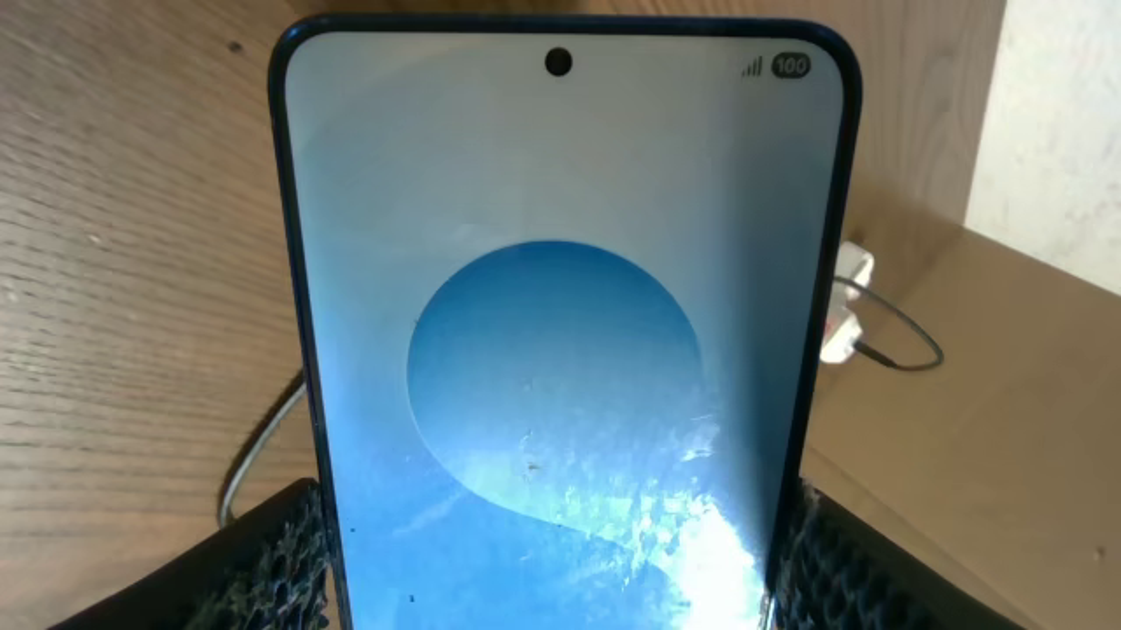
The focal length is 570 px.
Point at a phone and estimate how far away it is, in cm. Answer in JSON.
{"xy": [566, 175], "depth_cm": 7.1}
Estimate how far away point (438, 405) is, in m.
0.080
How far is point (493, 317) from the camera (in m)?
0.077
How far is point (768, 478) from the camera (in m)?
0.084
